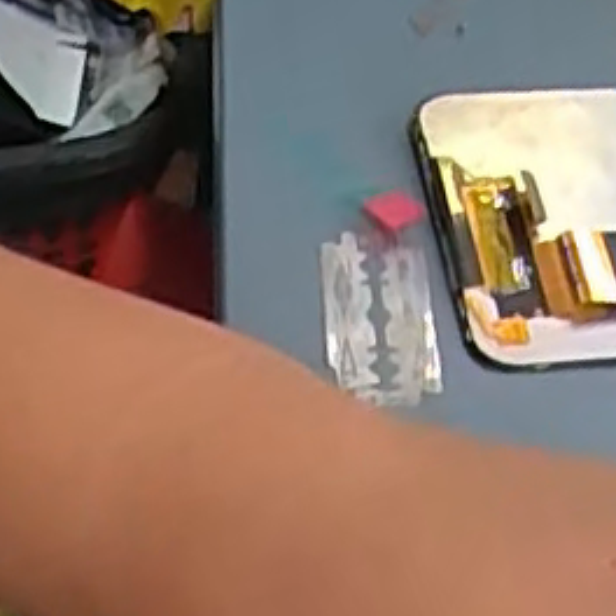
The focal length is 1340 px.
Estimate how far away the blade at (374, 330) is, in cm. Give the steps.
Edges: (375, 232), (387, 406)
Physical span: about 3.5 cm
Apparent span = sqrt((387 - 375)^2 + (406 - 232)^2) = 174 px
Depth = focal length * physical span / apparent span = 1340 * 3.5 / 174 = 27.0 cm
